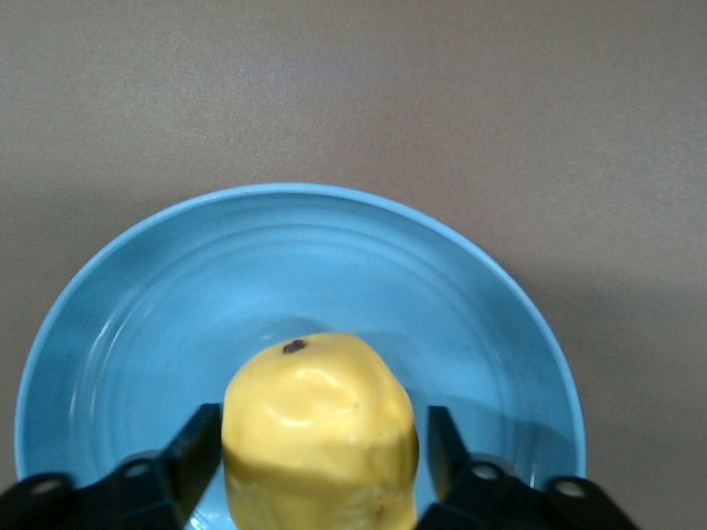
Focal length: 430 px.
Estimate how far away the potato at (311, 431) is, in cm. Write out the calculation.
Actual span ≈ 5.8 cm
Edges: (221, 431), (415, 431)
Span in pixels = 415 - 221 = 194 px
Depth = focal length · actual span / span in pixels = 430 · 5.8 / 194 = 12.9 cm
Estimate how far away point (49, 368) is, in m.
0.147
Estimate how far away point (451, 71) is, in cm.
15.0
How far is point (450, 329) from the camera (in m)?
0.153
